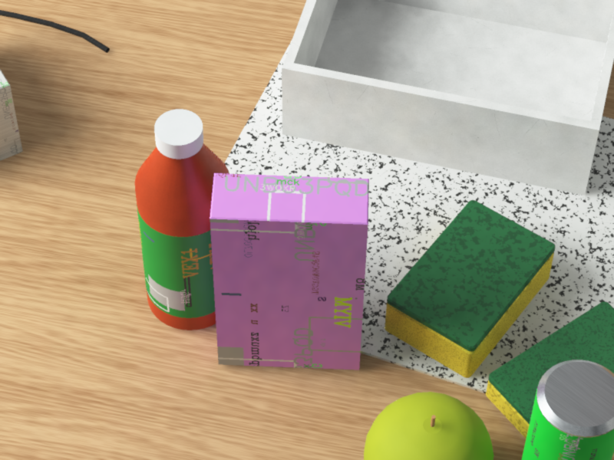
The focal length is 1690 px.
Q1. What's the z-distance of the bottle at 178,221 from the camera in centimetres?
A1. 107.4

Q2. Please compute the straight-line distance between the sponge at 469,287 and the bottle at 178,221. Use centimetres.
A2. 21.0

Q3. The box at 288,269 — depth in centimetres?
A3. 106.2

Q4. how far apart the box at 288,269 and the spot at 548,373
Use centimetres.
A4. 17.8

